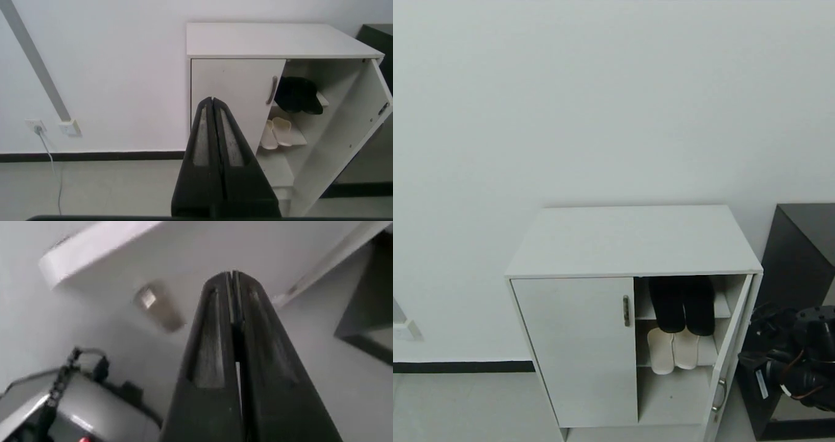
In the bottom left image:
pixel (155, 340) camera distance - 98.5 centimeters
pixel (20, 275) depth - 103.6 centimeters
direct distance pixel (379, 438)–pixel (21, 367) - 102.6 centimeters
